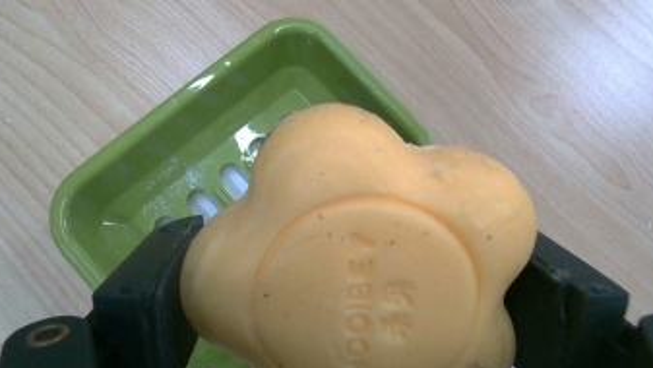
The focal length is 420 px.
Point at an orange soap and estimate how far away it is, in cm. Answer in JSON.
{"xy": [357, 270], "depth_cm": 6.3}
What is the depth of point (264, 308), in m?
0.07
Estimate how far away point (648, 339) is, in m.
0.06
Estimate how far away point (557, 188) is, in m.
0.20
